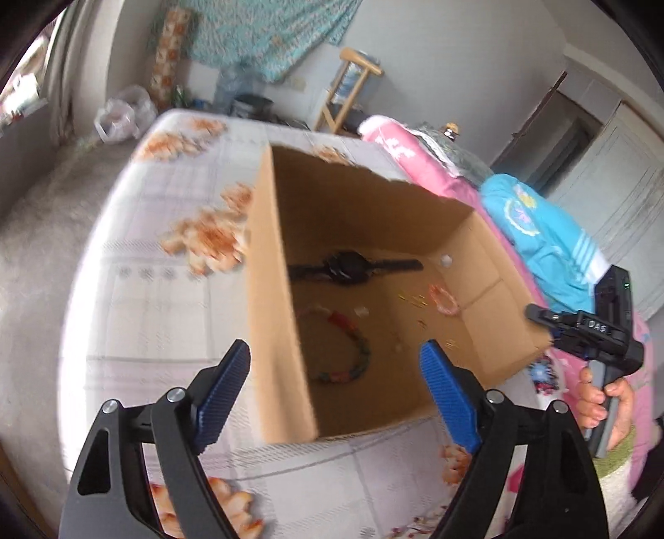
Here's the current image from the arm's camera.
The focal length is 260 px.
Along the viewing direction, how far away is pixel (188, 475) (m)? Approximately 0.041 metres.
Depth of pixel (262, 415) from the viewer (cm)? Approximately 16.7 centimetres.
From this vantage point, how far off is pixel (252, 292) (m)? Approximately 0.204 metres.
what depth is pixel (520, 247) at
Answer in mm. Approximately 587 millimetres.
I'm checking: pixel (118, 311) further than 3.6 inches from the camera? Yep.
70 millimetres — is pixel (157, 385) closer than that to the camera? Nope.
